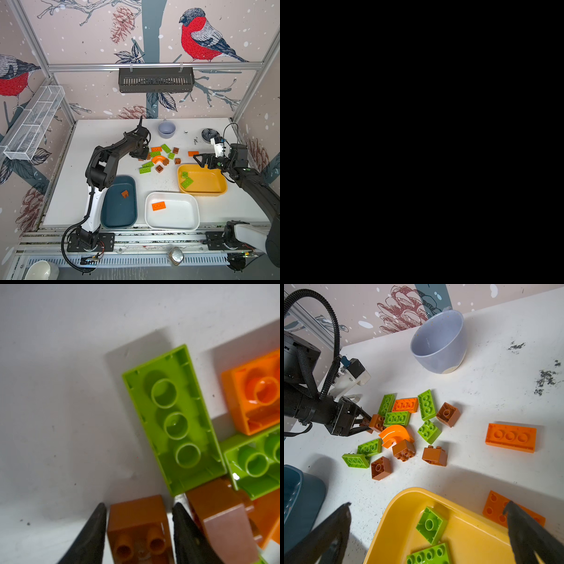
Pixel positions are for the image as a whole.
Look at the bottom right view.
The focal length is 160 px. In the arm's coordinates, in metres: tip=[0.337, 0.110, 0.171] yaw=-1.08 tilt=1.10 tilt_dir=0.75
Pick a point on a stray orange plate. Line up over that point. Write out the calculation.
Stray orange plate: pixel (494, 509)
Going straight down, the gripper lands at: (468, 518)
Offset right in the image ~ 0.021 m
Offset up in the image ~ 0.012 m
Image right, in the arm's axes = (cos(yaw), sin(yaw)) = (cos(-1.08), sin(-1.08)) = (0.471, -0.882)
Image up, in the arm's axes = (-sin(yaw), cos(yaw)) = (0.882, 0.471)
Move = offset right * image right + offset up * image up = 0.021 * (0.471, -0.882) + 0.012 * (0.882, 0.471) = (0.020, -0.013) m
Target = tip + move = (0.337, 0.110) + (0.020, -0.013) = (0.357, 0.097) m
Length of the move = sqrt(0.020**2 + (-0.013)**2) = 0.024 m
Lined up before moving (within 0.02 m)? 0.024 >= 0.02, so no
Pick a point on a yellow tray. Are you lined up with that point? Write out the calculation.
Yellow tray: pixel (399, 502)
Going straight down, the gripper lands at: (468, 518)
Offset right in the image ~ -0.095 m
Offset up in the image ~ 0.022 m
Image right, in the arm's axes = (cos(yaw), sin(yaw)) = (cos(-1.08), sin(-1.08)) = (0.471, -0.882)
Image up, in the arm's axes = (-sin(yaw), cos(yaw)) = (0.882, 0.471)
Move = offset right * image right + offset up * image up = -0.095 * (0.471, -0.882) + 0.022 * (0.882, 0.471) = (-0.025, 0.094) m
Target = tip + move = (0.337, 0.110) + (-0.025, 0.094) = (0.312, 0.204) m
Length of the move = sqrt((-0.025)**2 + 0.094**2) = 0.097 m
Lined up (within 0.02 m)? 0.097 >= 0.02, so no
